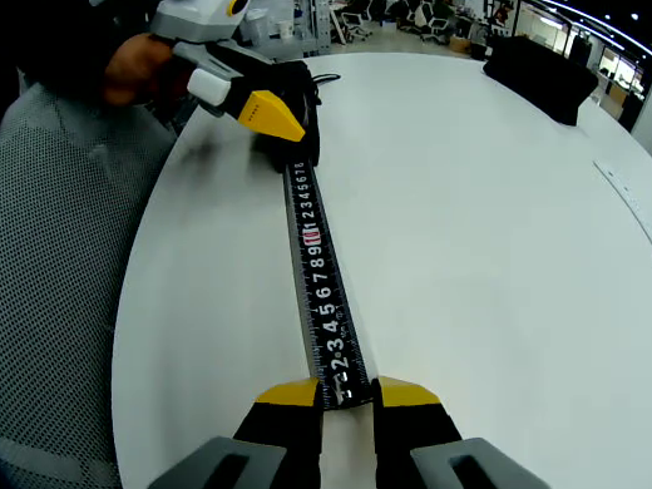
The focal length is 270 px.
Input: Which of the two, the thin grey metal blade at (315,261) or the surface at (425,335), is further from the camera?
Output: the thin grey metal blade at (315,261)
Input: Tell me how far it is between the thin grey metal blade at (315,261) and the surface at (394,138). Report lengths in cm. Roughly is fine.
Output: 17 centimeters
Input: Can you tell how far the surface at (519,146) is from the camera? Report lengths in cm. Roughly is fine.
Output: 24 centimeters
